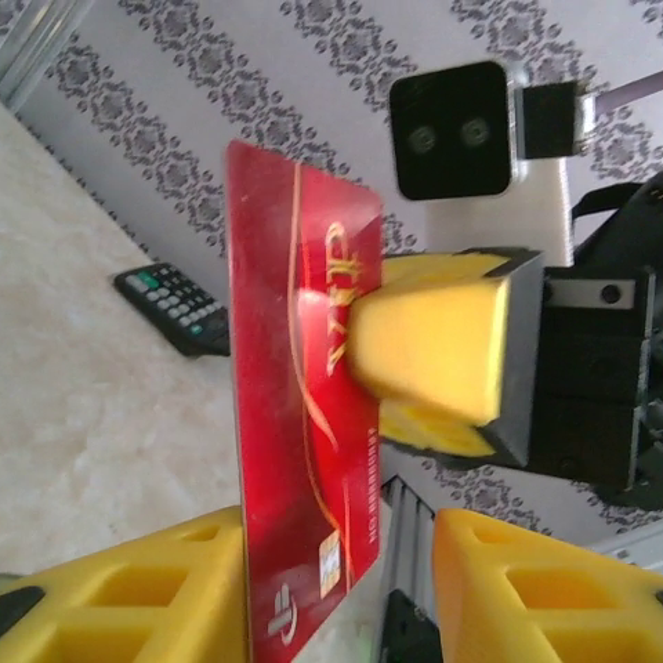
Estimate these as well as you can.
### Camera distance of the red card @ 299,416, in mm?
95 millimetres

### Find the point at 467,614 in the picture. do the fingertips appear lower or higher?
higher

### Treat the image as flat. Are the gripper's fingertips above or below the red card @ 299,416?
below

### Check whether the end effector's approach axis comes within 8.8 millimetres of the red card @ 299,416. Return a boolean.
false

